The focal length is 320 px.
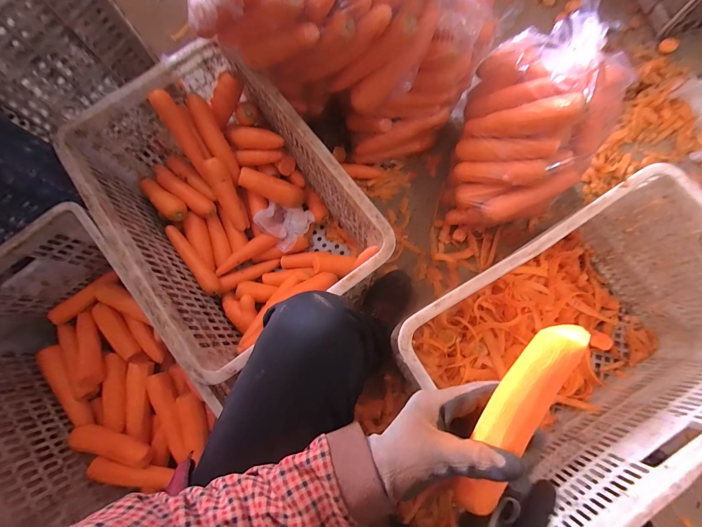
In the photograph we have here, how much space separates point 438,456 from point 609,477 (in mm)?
392

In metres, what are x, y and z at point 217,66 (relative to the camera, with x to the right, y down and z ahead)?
(-0.251, -0.370, 0.599)

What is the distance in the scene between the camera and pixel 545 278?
0.666 metres

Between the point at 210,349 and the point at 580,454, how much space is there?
0.633 m

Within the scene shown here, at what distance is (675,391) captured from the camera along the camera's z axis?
0.537m

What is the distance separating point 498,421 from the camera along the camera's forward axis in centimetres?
26.4

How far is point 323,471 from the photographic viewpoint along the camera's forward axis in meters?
0.270

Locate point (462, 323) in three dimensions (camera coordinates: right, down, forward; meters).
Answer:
(0.238, 0.127, 0.681)

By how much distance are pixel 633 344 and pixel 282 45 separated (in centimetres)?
91.9

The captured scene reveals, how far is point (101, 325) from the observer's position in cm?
65.6

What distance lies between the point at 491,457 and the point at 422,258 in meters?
0.524

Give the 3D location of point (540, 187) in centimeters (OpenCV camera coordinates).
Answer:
(36.6, -14.8, 61.8)

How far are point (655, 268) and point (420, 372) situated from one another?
1.722ft

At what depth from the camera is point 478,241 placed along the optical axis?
0.753 metres

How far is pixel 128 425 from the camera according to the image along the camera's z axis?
622 mm

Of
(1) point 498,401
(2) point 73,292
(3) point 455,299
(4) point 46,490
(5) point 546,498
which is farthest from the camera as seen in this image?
(2) point 73,292

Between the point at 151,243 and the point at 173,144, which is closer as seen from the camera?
the point at 151,243

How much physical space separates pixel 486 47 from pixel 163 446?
970 millimetres

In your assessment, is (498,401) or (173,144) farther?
(173,144)

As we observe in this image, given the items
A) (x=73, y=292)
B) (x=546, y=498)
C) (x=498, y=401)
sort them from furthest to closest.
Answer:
1. (x=73, y=292)
2. (x=546, y=498)
3. (x=498, y=401)

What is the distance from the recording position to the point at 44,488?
51.2 cm

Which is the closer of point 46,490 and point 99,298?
point 46,490

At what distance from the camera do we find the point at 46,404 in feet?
1.985
